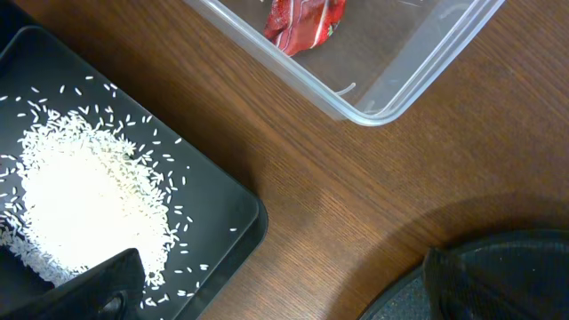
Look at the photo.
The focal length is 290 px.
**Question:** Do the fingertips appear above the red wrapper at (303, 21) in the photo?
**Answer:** No.

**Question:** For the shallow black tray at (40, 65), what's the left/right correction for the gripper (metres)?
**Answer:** Roughly 0.202 metres to the left for the shallow black tray at (40, 65).

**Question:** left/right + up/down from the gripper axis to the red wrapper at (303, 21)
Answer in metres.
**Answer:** In the gripper frame, pointing the fingers straight at the red wrapper at (303, 21) calls for a shift of 0.014 metres to the right and 0.071 metres up.

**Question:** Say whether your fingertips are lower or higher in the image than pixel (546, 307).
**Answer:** The fingertips are higher in the image.

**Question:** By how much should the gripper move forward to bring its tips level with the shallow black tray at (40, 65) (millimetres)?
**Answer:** Roughly 175 millimetres.

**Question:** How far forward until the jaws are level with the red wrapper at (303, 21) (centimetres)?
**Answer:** Estimated 16.9 centimetres.

